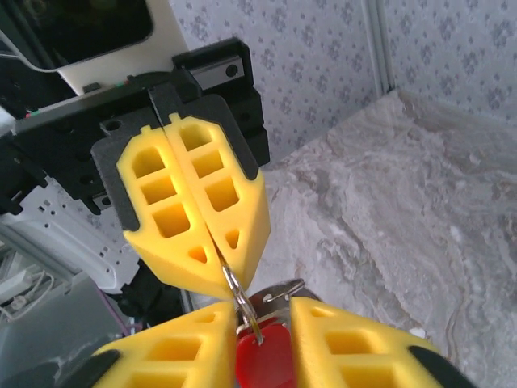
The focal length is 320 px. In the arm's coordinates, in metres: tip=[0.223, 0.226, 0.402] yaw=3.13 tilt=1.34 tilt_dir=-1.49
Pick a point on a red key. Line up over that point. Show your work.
Red key: at (264, 365)
Spot straight below the gripper: (287, 347)
Gap right in the image ≈ -0.010 m
Gap up in the image ≈ -0.003 m
Image right, in the arm's axes = (cos(yaw), sin(yaw)) = (cos(3.13), sin(3.13)) = (-1.000, 0.012)
Image up, in the arm's axes = (-sin(yaw), cos(yaw)) = (-0.012, -1.000)
Move = gap right · image right + gap up · image up = -0.010 · (-1.000, 0.012) + (-0.003) · (-0.012, -1.000) = (0.010, 0.003) m
Goal = tip + move = (0.223, 0.226) + (0.010, 0.003) = (0.233, 0.229) m
Length of the move = √(0.010² + 0.003²) = 0.010 m
Lined up before the move (within 0.02 m)? 0.010 < 0.02, so yes
